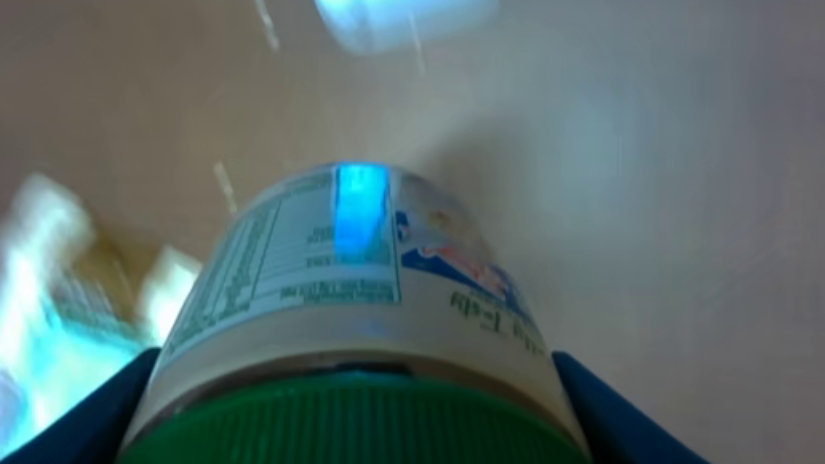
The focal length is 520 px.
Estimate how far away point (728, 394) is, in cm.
25.5
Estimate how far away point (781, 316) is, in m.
0.251
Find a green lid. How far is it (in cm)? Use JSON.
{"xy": [350, 423], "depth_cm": 5.7}
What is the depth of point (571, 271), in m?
0.274
